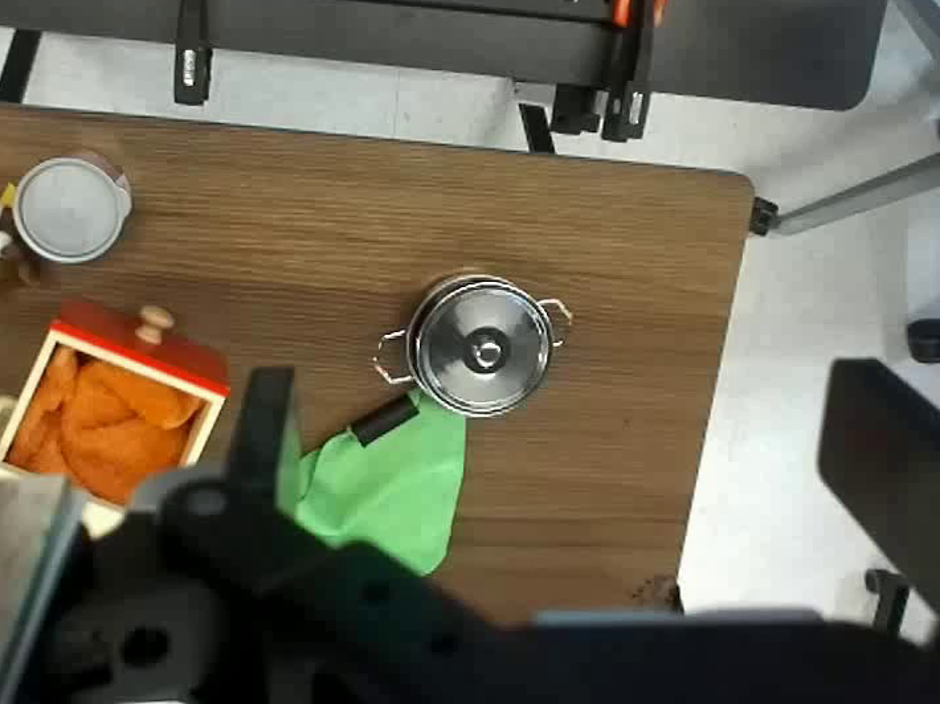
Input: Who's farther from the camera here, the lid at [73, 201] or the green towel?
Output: The green towel lies farther out.
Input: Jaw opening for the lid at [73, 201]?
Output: 6.5 cm
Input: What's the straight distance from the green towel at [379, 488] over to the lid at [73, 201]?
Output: Straight line: 29.6 cm.
